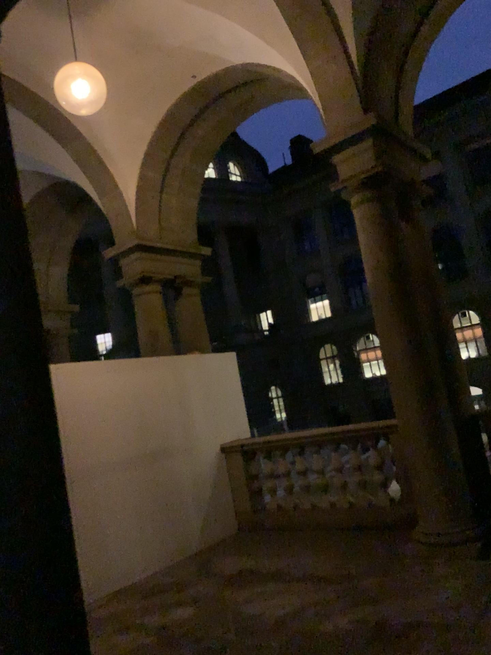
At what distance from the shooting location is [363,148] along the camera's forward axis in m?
4.62

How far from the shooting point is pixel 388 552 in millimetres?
4328

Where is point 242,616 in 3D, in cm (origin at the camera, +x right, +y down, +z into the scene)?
(-1, 200, 370)

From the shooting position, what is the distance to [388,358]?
14.8ft

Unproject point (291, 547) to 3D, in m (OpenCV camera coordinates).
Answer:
(0.43, 2.07, 4.99)

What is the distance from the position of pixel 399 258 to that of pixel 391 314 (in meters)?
0.49

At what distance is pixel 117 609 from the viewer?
427 centimetres

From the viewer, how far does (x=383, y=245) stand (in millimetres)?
4590

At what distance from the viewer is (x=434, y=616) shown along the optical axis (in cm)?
319

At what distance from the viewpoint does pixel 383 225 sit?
4.61 meters

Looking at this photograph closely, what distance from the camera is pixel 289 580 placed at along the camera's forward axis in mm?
4195

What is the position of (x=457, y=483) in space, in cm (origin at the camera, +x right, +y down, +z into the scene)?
(165, 126, 423)

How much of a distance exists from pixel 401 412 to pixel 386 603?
1.46 meters

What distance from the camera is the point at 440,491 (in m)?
4.26
